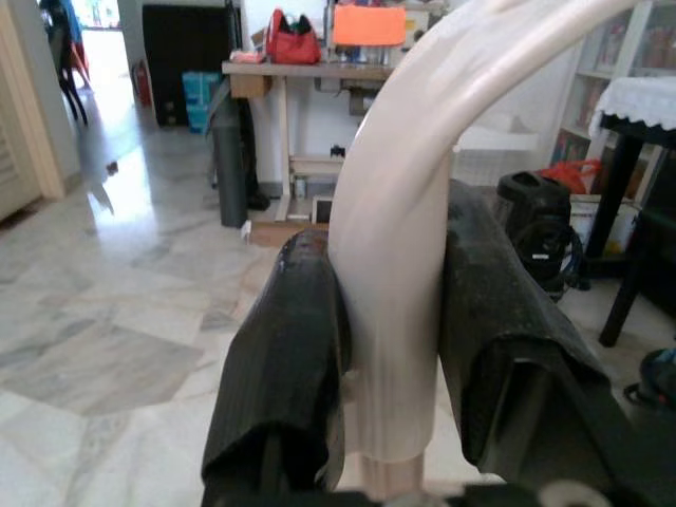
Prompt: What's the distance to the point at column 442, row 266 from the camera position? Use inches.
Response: About 2.8 inches.

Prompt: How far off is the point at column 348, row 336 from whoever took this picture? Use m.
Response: About 0.079 metres.

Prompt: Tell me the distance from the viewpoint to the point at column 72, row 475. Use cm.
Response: About 85.9 centimetres.

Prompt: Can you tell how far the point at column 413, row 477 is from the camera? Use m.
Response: About 0.105 metres.

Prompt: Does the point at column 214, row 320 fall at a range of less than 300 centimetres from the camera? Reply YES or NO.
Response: YES.

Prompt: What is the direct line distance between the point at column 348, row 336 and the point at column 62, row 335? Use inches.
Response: About 56.2 inches.

